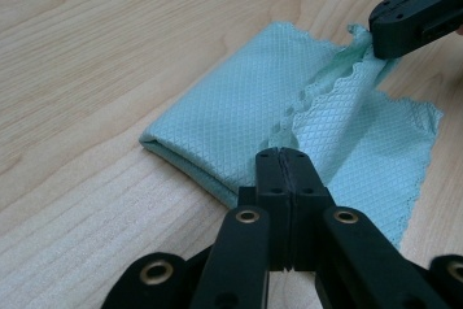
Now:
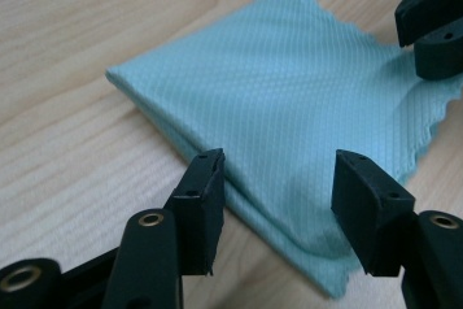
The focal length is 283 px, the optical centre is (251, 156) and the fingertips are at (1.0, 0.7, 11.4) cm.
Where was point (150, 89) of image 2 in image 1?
[175, 136]
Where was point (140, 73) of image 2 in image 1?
[167, 126]
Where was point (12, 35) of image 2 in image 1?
[41, 91]
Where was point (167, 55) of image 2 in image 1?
[187, 103]
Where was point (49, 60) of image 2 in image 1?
[81, 113]
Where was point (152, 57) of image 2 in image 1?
[175, 108]
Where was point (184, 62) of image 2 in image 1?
[200, 107]
